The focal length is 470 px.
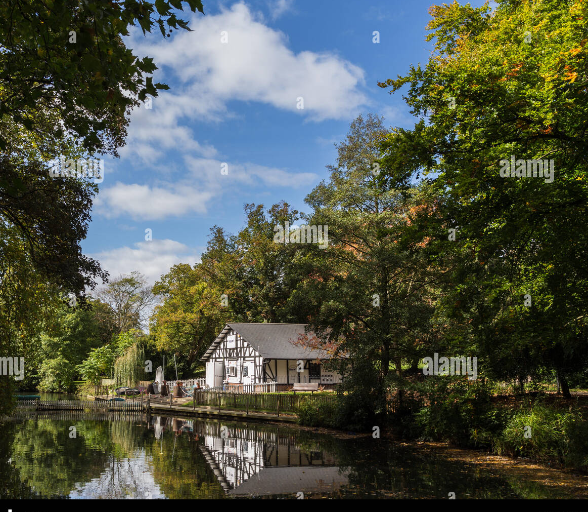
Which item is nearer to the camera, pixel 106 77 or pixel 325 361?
pixel 106 77

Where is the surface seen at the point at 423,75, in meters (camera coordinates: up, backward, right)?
(4.44, -11.49, 3.20)

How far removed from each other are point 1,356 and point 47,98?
21.1ft

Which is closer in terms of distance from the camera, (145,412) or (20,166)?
(20,166)

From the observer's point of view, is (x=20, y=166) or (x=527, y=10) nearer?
(x=20, y=166)

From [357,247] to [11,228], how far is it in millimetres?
13801

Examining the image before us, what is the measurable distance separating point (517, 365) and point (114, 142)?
15.7m

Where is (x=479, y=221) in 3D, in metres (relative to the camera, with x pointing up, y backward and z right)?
(0.81, -10.86, 4.33)

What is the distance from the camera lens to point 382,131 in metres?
35.7

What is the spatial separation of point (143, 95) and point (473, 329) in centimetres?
1228

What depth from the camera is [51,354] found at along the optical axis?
163 ft

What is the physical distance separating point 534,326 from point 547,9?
31.7 feet

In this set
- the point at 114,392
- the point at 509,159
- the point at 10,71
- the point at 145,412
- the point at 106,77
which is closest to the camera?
the point at 106,77

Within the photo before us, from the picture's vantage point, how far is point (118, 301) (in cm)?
6515

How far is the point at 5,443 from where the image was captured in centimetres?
1923

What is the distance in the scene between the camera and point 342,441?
18.3 m

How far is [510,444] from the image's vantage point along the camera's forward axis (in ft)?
45.8

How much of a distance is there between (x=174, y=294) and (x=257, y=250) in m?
10.2

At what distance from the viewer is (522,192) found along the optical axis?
33.7ft

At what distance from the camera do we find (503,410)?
48.9 feet

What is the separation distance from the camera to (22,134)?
39.6 ft

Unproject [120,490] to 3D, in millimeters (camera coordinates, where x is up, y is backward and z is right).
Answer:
(-5300, -10614, -3922)

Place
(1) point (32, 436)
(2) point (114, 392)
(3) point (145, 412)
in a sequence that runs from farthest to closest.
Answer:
(2) point (114, 392)
(3) point (145, 412)
(1) point (32, 436)
